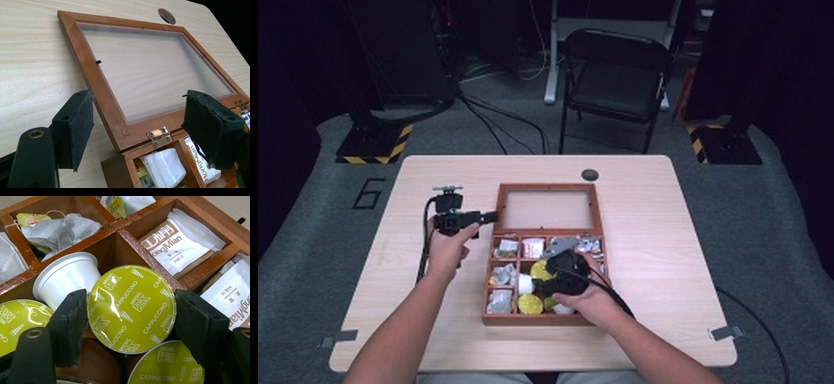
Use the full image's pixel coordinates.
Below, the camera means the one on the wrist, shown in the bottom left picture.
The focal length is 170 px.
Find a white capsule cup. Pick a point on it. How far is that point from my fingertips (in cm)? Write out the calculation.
Where the fingertips would meet: at (128, 299), depth ≈ 11.2 cm
White capsule cup: at (67, 278), depth ≈ 10.8 cm
Forward = object depth − fingertip depth = 10.8 − 11.2 = -0.4 cm
Right of the fingertips ≈ -3.9 cm
Down from the fingertips ≈ -1.4 cm
Total distance = √(forward² + right² + down²) = √((-0.4)² + (-3.9)² + (-1.4)²) = 4.2 cm
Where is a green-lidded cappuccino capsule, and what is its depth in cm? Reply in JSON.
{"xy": [131, 308], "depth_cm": 10.0}
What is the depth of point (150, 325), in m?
0.097
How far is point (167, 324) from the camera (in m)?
0.097
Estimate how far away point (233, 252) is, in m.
0.117
